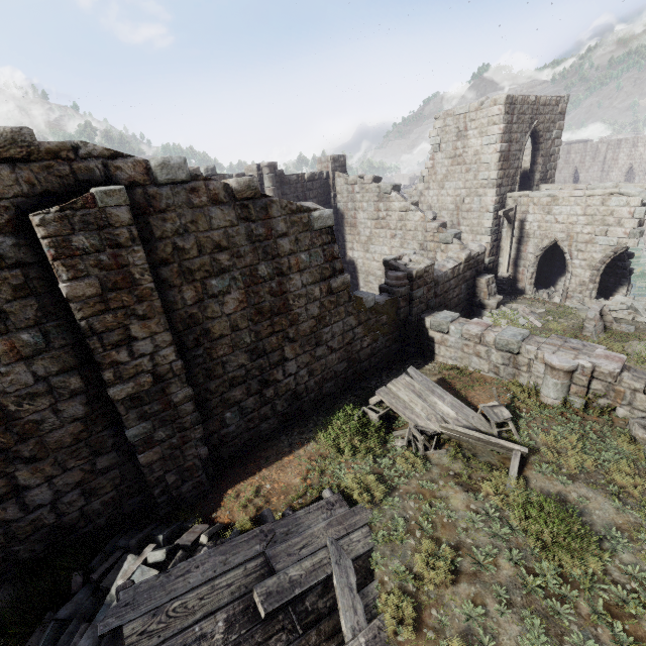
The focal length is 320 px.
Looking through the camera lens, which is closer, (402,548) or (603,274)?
(402,548)

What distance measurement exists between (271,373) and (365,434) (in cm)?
299

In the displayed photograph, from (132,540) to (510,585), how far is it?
6.79 metres

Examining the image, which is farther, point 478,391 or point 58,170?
point 478,391

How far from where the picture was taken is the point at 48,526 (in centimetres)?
621

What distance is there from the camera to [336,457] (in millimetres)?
8023

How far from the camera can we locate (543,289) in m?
18.8

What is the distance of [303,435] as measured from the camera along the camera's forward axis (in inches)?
362

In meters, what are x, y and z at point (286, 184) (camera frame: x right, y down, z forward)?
(-2.05, -7.72, 17.97)

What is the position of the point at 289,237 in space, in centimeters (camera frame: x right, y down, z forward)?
(-84, -212, 803)

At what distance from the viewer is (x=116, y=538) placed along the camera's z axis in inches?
267

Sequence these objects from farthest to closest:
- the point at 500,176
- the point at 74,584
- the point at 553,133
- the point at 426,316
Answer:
the point at 553,133 → the point at 500,176 → the point at 426,316 → the point at 74,584

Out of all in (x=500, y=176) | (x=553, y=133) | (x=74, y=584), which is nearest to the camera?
(x=74, y=584)

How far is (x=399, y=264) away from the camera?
11695mm

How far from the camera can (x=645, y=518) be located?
5.75 m

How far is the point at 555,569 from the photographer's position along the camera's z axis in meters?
5.22

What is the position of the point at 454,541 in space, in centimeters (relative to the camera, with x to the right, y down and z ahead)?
(241, 399, 590)

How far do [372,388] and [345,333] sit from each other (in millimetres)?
2133

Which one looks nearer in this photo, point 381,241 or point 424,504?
point 424,504

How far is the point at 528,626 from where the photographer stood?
4.61 meters

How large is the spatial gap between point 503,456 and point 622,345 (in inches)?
300

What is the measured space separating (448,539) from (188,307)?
6790 mm

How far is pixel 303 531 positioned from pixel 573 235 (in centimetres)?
1790
